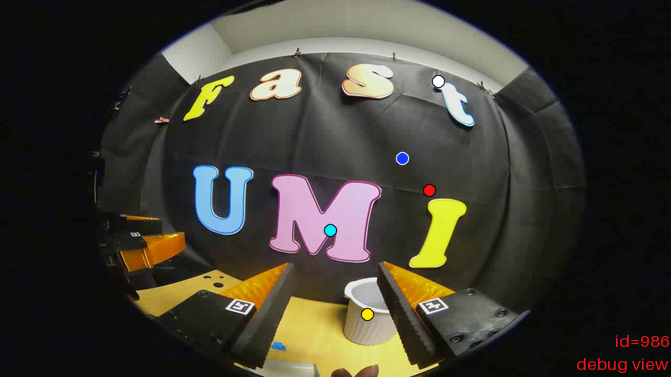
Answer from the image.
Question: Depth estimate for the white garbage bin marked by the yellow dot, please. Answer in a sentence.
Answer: It's 28.2cm away.

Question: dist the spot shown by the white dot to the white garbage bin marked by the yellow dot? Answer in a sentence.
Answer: It comes to 90.3cm.

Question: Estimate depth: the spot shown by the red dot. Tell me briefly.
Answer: Estimated at 46.9cm.

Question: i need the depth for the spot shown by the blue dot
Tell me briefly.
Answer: Looks like 47.3cm.

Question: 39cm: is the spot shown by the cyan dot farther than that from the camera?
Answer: yes

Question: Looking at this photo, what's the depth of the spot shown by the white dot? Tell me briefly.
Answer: Maybe 43.3cm.

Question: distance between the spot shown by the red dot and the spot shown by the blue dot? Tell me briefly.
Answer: ~14.2cm

